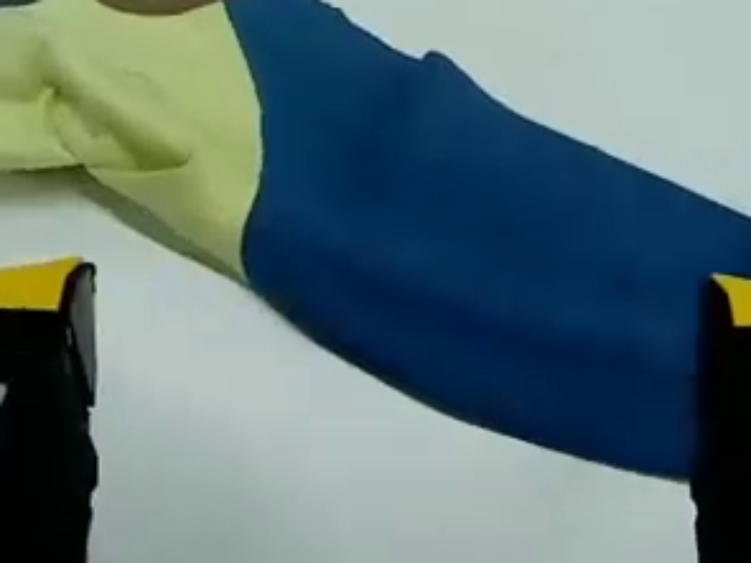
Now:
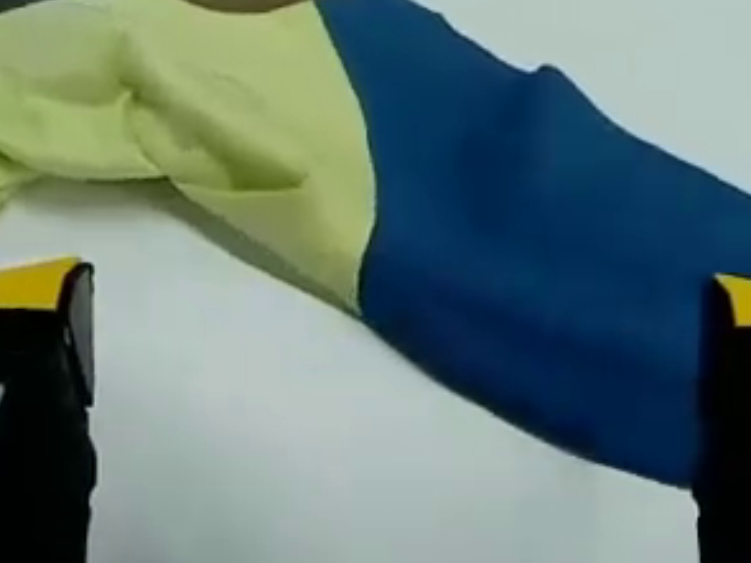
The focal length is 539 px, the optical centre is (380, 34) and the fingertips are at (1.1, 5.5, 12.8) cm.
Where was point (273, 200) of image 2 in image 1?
[165, 179]
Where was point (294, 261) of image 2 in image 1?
[182, 231]
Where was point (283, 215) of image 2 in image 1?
[173, 191]
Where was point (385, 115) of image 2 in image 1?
[281, 103]
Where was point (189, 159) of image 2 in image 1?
[100, 146]
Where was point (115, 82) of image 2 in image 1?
[38, 81]
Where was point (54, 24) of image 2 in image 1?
out of view
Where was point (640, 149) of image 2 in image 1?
[529, 129]
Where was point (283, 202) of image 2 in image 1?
[173, 180]
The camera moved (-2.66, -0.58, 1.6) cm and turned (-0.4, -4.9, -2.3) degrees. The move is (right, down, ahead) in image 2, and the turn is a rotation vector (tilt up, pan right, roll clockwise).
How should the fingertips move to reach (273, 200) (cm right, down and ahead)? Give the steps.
Match in image 1: (165, 179)
Lens distortion: too large to triangulate
Depth by eye: about 15.8 cm
Right of the camera: about -3.3 cm
Down from the camera: about 5.1 cm
From the fingertips = (right, down, depth) - fingertips = (-3.3, 5.1, 15.8) - (1.1, 5.5, 12.8) = (-4.4, -0.4, 3.0) cm
Would the fingertips close on that exact spot? no
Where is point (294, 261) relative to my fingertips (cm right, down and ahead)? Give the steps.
Match in image 1: (182, 231)
Lens distortion: too large to triangulate
Depth by eye: about 15.7 cm
Right of the camera: about -2.7 cm
Down from the camera: about 7.1 cm
From the fingertips = (right, down, depth) - fingertips = (-2.7, 7.1, 15.7) - (1.1, 5.5, 12.8) = (-3.8, 1.6, 2.9) cm
Would the fingertips close on that exact spot? no
